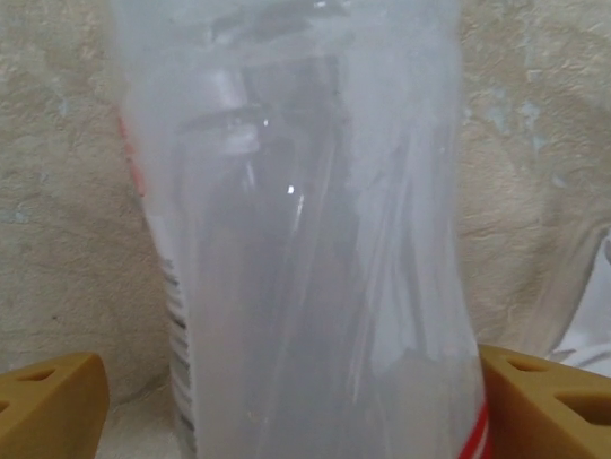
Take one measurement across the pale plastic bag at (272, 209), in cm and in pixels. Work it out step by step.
Physical size ≈ 7.6 cm
Endpoints: (148, 218), (453, 198)
Size in pixels = √((453 − 148)² + (218 − 198)²) = 306 px
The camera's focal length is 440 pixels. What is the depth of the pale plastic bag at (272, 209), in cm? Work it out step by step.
Distance from the camera = focal length × physical size ÷ size in pixels = 440 × 7.6 ÷ 306 = 10.9 cm
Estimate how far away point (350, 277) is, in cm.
9.4
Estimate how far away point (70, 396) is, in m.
0.08
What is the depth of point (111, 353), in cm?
10.3
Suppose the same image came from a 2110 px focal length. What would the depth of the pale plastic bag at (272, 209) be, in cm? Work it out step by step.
Distance from the camera = focal length × physical size ÷ size in pixels = 2110 × 7.6 ÷ 306 = 52.4 cm
